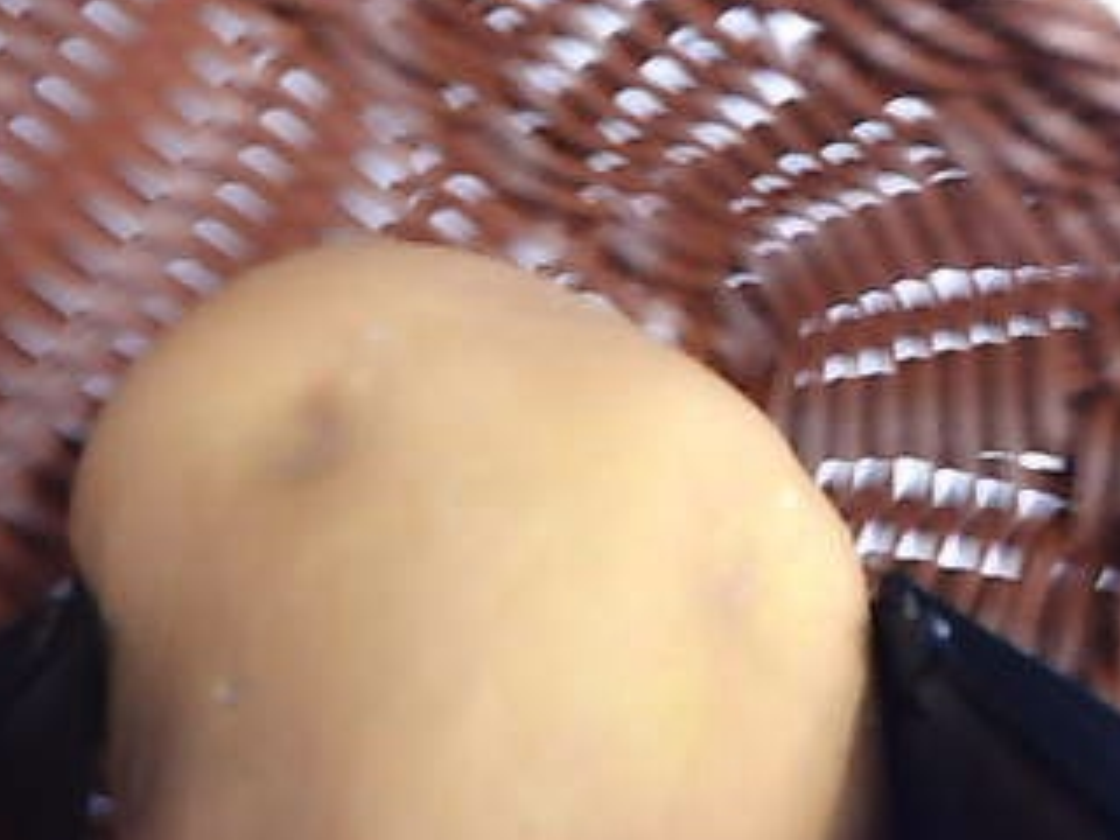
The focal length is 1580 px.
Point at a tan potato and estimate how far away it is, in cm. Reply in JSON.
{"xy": [481, 698], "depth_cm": 10.9}
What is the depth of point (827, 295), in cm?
21.7
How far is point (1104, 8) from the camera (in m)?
0.173
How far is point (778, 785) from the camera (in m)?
0.116
